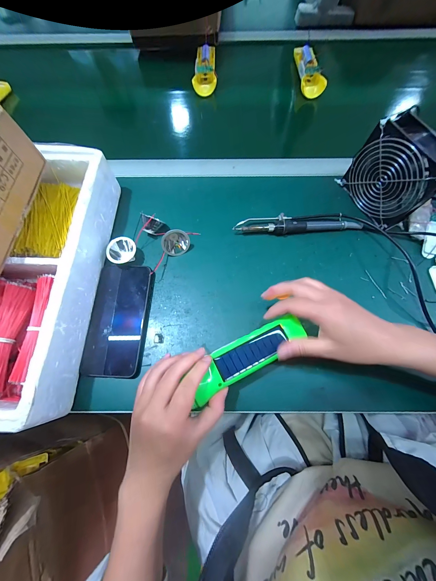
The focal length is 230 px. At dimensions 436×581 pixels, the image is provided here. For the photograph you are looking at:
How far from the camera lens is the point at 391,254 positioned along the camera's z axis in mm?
368

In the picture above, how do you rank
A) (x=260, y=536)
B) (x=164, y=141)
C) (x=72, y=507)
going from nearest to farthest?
(x=260, y=536) → (x=72, y=507) → (x=164, y=141)

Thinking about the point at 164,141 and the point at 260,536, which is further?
the point at 164,141

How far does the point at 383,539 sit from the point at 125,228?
473 millimetres

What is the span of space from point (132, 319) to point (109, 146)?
1277 mm

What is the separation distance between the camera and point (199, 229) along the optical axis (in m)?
0.39

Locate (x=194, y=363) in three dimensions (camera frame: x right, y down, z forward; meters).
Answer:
(-0.025, 0.080, 0.245)

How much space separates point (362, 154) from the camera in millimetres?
351

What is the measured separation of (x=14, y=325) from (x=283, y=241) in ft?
1.33

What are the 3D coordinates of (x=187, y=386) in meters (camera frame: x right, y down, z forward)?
(-0.030, 0.094, 0.221)

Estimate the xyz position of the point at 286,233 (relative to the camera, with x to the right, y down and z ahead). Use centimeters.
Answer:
(11.5, -9.6, 37.6)

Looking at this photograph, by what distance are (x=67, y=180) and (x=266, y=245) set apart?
0.35 meters

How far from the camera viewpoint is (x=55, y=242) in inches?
13.23

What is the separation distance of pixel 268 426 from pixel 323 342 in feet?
0.64

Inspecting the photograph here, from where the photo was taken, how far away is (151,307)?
0.35 m

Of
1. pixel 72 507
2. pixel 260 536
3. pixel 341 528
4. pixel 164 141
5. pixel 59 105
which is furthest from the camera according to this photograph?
pixel 164 141

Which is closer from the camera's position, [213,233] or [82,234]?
[82,234]

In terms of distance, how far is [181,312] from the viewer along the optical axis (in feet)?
1.14

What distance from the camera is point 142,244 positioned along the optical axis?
0.38 metres

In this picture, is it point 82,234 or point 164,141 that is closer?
point 82,234

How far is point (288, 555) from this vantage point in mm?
193

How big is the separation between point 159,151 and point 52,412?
1481 millimetres

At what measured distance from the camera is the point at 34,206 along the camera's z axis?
35.2 centimetres
